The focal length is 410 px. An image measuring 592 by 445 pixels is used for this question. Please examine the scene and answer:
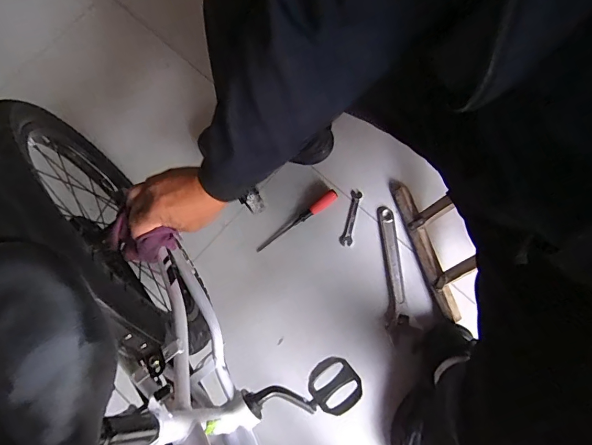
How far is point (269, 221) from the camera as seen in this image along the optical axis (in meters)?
0.859

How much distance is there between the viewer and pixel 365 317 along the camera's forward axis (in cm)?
83.3

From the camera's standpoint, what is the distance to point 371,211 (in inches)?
34.23

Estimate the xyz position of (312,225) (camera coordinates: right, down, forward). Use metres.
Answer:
(0.035, 0.006, 0.868)

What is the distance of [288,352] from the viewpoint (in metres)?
0.817

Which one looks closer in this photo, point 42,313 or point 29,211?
point 42,313

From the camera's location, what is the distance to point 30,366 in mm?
219

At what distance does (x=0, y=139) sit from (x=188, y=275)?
298mm

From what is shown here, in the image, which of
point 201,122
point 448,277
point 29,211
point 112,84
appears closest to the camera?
point 29,211

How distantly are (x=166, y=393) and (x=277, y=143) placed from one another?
0.889ft

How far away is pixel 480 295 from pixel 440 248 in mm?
317

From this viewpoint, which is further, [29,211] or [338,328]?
[338,328]

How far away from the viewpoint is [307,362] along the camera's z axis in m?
0.812

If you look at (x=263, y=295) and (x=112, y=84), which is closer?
(x=263, y=295)

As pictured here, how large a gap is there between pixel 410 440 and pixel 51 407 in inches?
27.07

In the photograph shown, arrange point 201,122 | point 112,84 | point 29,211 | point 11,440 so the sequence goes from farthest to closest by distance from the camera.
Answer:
point 112,84 → point 201,122 → point 29,211 → point 11,440

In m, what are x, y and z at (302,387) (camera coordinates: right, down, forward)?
(0.012, 0.317, 0.787)

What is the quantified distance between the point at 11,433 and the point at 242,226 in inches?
25.60

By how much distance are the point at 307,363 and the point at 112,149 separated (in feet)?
1.963

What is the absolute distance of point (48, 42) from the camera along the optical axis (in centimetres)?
94.7

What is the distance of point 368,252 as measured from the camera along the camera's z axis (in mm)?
855

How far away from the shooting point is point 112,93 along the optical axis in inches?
39.96

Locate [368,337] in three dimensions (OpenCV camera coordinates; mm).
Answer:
(145, 230, 822)
